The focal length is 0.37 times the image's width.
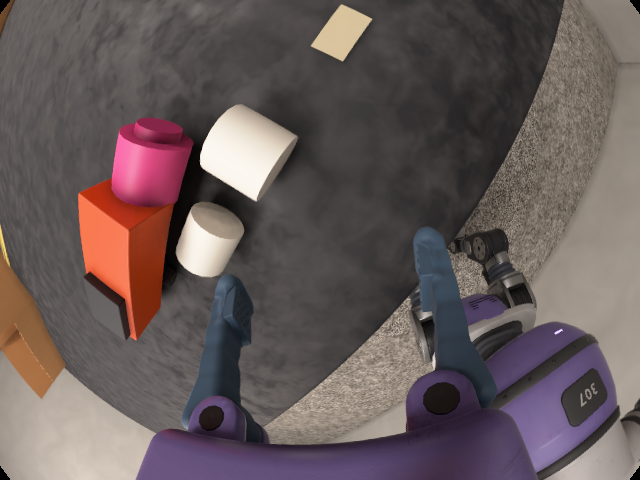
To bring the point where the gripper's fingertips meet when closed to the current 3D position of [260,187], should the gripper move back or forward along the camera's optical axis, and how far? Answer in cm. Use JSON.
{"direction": "forward", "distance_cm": 6.2}

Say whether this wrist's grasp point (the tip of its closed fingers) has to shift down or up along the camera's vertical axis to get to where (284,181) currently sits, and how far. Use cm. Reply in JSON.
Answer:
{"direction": "up", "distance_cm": 8.7}

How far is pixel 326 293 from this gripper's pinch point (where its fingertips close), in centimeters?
20.2

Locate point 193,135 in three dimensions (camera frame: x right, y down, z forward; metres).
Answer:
(-0.155, -0.128, 0.242)

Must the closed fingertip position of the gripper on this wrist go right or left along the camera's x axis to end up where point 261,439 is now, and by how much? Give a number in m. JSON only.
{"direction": "left", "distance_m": 0.024}

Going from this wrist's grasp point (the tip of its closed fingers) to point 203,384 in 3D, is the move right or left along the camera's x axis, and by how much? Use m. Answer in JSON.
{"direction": "left", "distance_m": 0.046}

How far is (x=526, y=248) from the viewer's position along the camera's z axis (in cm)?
113.7

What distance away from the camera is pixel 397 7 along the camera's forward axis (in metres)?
0.170

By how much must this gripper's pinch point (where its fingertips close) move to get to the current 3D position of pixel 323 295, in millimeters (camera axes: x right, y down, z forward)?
(1, 60, 196)

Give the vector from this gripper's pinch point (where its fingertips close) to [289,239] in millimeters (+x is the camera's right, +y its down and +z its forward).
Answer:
(-43, -20, 161)

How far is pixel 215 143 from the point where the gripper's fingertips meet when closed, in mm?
145

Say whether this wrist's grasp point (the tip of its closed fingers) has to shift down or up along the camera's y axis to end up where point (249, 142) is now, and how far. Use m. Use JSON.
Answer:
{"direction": "up", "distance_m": 0.101}

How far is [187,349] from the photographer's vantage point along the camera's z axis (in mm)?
405

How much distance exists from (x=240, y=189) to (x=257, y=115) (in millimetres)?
72

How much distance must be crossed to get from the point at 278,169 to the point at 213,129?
0.082 metres

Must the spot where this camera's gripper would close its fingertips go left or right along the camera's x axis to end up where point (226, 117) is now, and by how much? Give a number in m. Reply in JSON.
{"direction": "left", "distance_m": 0.085}

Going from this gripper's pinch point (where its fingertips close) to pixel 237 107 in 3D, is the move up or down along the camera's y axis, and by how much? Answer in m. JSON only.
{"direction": "up", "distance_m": 0.140}

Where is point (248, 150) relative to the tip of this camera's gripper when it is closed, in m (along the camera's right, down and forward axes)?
(-0.064, -0.094, 0.047)

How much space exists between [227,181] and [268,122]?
67 mm

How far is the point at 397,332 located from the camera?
4.613ft
